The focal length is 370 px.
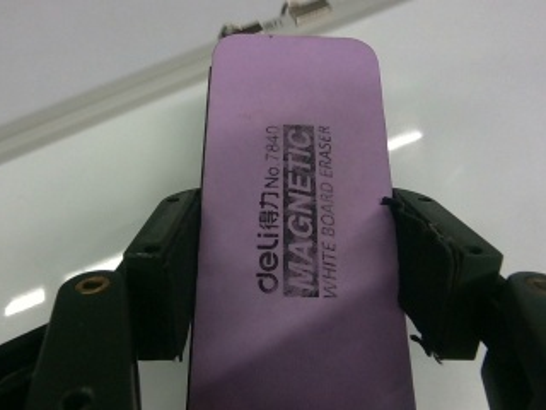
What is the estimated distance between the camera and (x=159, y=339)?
0.233ft

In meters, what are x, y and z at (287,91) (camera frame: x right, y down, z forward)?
(0.004, -0.030, 0.099)

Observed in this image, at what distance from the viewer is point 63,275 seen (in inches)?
5.26

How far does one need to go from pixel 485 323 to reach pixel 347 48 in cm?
7.6

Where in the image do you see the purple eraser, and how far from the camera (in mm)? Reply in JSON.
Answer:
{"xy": [294, 212], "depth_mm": 87}

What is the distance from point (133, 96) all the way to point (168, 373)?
11.4 centimetres

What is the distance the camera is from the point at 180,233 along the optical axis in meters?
0.073

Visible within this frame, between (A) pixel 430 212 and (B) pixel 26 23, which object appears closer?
(A) pixel 430 212

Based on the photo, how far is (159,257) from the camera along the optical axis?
64mm

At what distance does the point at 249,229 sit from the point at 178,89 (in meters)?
0.102

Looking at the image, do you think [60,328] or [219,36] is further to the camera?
[219,36]

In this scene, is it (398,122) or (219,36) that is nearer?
(398,122)

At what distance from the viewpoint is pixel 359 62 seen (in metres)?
0.103

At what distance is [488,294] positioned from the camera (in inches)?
2.68

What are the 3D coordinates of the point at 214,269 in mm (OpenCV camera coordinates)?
(-13, 14, 82)

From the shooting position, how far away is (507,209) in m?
0.143

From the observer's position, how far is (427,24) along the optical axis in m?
0.176

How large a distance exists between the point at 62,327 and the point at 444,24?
0.195 m
